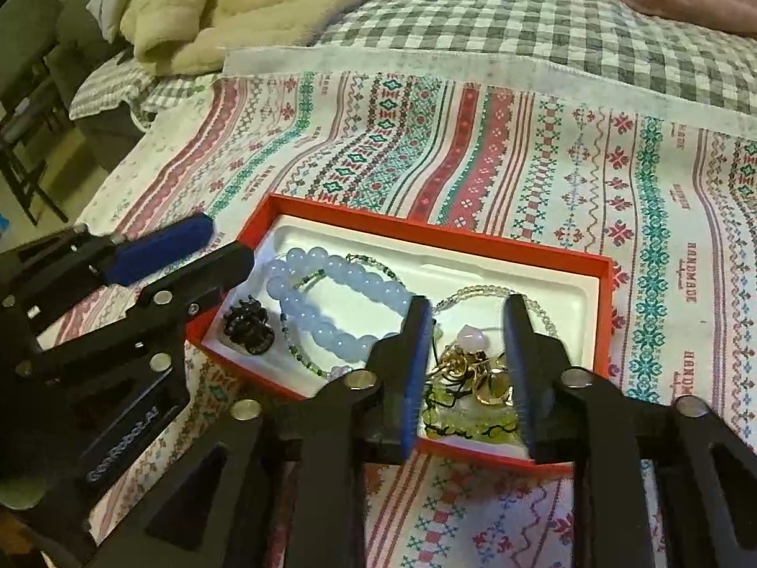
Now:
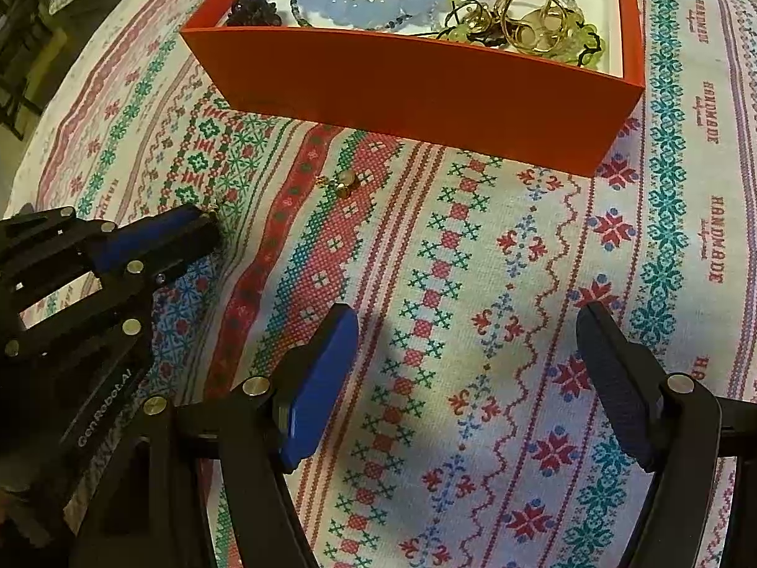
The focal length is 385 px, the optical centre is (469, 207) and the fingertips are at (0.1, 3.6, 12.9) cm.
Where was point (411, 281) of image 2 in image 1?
[409, 545]
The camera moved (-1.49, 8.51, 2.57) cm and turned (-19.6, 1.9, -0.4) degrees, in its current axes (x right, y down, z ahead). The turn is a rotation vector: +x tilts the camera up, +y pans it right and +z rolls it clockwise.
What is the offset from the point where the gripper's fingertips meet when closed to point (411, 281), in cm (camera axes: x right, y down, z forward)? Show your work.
In image 1: (409, 545)
Lens distortion: too large to triangulate
Depth ≈ 13.6 cm
Right of the camera = (x - centre x) * depth / focal length = (411 - 469) * 13.6 / 385 = -2.0 cm
Down from the camera = (y - centre y) * depth / focal length = (281 - 207) * 13.6 / 385 = 2.6 cm
From the fingertips = (right, down, depth) - fingertips = (-2.0, 2.6, 13.6) - (0.1, 3.6, 12.9) = (-2.1, -1.0, 0.7) cm
Between the fingers? maybe
